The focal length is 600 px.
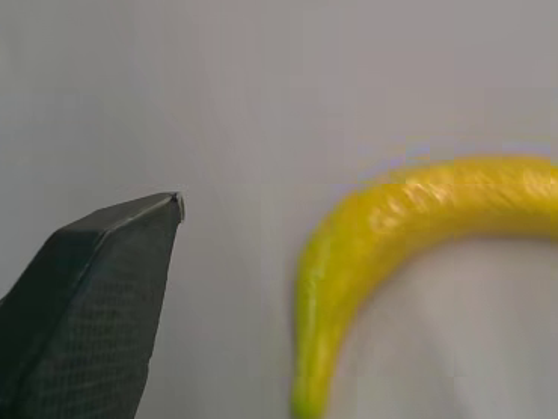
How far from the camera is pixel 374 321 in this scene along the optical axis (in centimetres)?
19.1

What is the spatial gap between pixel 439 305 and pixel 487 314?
1.6 centimetres

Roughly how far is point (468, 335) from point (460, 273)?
0.069 feet

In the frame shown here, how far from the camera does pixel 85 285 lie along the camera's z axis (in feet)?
0.226

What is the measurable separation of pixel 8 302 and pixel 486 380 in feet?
0.482

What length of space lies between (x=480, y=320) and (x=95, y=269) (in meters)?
0.146

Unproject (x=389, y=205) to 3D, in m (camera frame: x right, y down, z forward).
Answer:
(0.033, -0.001, 0.177)

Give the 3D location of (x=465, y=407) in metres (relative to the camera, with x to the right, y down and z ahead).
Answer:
(0.054, 0.058, 0.173)

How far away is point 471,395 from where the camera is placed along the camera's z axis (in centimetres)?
17.4

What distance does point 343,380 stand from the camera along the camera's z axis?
7.22 inches

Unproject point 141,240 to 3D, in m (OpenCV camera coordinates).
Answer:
(-0.019, 0.004, 0.086)

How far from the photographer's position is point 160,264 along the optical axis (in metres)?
0.095

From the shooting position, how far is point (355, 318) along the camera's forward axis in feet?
0.630

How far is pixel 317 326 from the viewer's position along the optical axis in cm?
17.2

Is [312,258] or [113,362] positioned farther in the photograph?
[312,258]

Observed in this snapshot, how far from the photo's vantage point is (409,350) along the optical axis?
18.5 cm

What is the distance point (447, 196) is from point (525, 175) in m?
0.025

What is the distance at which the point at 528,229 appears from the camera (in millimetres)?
180

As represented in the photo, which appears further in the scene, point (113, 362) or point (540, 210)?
point (540, 210)
